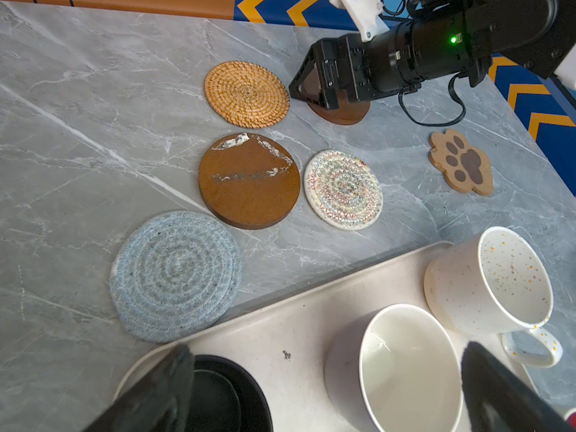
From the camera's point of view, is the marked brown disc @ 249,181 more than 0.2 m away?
yep
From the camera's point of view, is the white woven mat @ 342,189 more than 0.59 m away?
nope
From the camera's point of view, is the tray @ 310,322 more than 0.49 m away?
nope
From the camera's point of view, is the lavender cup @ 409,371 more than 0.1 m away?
yep
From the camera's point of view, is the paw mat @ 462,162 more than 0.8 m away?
nope
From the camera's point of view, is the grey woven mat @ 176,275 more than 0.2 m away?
yep
